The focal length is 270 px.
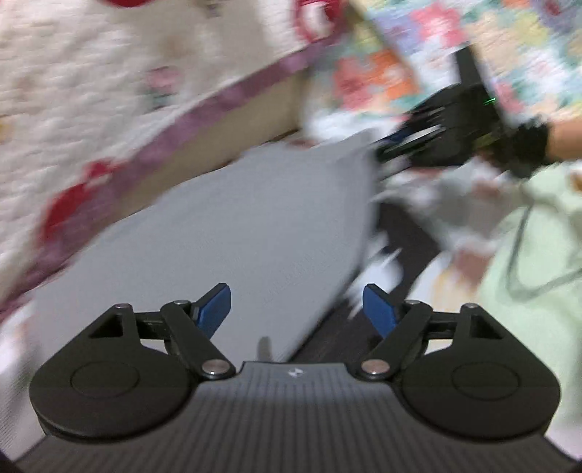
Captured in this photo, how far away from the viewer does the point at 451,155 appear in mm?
239

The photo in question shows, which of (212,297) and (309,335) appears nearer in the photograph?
(212,297)

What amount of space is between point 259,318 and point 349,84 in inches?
26.45

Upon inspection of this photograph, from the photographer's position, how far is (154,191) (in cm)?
42.1

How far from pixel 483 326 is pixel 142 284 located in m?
0.331

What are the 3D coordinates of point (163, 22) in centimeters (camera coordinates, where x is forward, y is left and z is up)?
(31.8, 21.6, 34.1)

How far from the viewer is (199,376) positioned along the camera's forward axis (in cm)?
5.8

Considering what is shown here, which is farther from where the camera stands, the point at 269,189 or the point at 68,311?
the point at 269,189

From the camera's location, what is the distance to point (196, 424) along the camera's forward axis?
40 mm

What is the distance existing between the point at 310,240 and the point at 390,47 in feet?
2.142

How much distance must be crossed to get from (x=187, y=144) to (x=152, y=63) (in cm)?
16.1

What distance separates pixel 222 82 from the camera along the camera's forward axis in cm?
44.0

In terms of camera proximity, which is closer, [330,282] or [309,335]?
[309,335]

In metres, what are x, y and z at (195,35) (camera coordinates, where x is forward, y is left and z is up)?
(0.370, 0.172, 0.337)

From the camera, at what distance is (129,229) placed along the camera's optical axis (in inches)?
14.78

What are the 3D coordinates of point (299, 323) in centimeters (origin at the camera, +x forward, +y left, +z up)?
(22.2, -0.6, -8.4)

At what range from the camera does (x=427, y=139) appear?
27.8cm

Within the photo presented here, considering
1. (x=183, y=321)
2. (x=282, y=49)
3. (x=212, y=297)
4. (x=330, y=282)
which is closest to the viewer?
(x=183, y=321)

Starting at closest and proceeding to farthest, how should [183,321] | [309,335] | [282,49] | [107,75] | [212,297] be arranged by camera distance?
[183,321] → [212,297] → [309,335] → [107,75] → [282,49]

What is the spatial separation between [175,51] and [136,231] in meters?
0.309

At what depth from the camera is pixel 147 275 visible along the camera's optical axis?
0.300m

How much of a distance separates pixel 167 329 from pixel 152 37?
17.88 inches

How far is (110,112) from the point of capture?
0.318 metres
